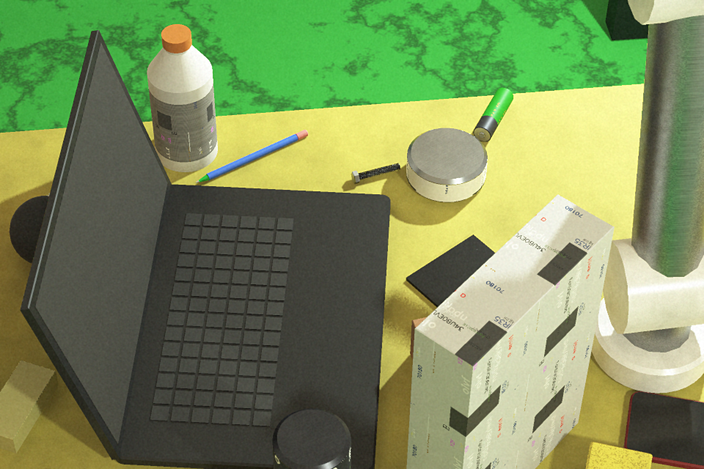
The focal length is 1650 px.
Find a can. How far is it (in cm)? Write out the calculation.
Pixel: (446, 165)
Edge pixels: (406, 161), (486, 169)
Size in pixels = √((486 - 406)² + (169 - 161)²) = 80 px
Real size ≈ 8.4 cm
Distance = focal length × real size / size in pixels = 1650 × 8.4 / 80 = 173.2 cm
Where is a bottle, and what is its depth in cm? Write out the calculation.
Pixel: (182, 103)
Edge pixels: (150, 101), (213, 94)
Size in pixels = √((213 - 150)² + (101 - 94)²) = 63 px
Real size ≈ 6.5 cm
Distance = focal length × real size / size in pixels = 1650 × 6.5 / 63 = 170.2 cm
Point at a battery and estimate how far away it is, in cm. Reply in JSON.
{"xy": [493, 114], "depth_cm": 179.5}
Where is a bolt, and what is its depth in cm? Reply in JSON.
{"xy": [374, 172], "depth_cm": 175.0}
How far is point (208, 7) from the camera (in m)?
2.95
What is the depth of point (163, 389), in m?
1.55
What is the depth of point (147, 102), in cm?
278.3
